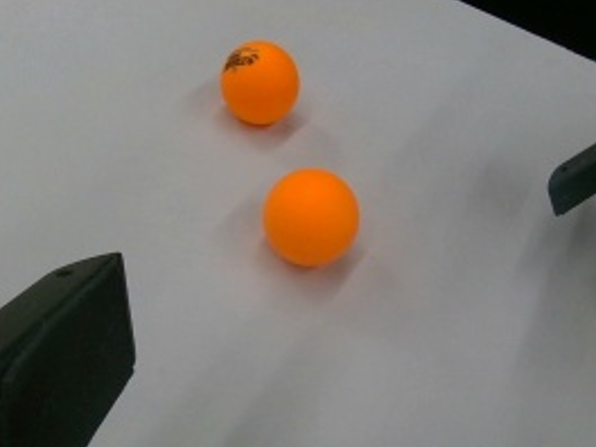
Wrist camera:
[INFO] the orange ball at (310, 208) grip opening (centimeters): 3.7
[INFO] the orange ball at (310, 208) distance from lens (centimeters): 19.1
